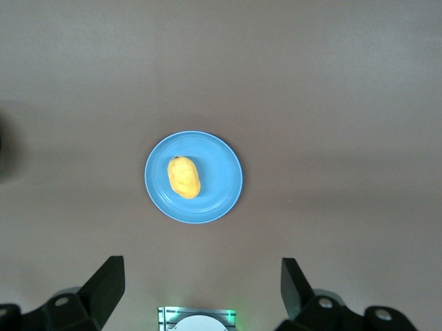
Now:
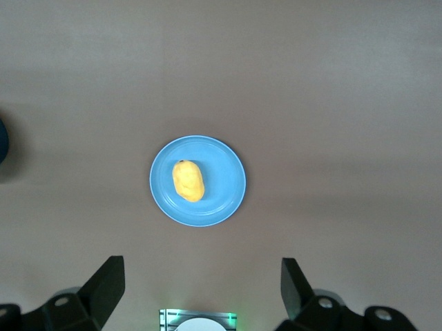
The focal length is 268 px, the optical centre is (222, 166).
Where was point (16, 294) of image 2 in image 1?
[14, 294]
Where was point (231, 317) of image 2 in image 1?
[230, 314]
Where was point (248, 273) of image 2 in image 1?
[246, 270]
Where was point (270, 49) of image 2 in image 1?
[265, 41]
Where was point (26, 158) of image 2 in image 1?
[19, 156]
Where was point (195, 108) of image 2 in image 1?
[190, 103]
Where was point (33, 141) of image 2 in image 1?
[26, 139]
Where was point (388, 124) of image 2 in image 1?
[387, 116]
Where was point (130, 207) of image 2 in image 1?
[126, 205]
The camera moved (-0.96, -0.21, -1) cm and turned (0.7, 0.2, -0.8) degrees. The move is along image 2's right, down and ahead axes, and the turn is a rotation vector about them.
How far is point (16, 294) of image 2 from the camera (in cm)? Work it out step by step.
Same point in image 1: (14, 294)
Lens distortion: small
Without the rotation = (14, 294) rotated by (-0.7, -0.2, 0.8) degrees = (9, 295)
Parallax in x = 9 - 16 = -7 px, too small to triangulate
Depth ≈ 67.2 cm
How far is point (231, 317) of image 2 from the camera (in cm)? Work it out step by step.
Same point in image 1: (230, 314)
Lens distortion: small
Without the rotation = (230, 314) rotated by (-0.7, -0.2, 0.8) degrees = (227, 318)
Parallax in x = 227 - 231 = -4 px, too small to triangulate
Depth ≈ 66.9 cm
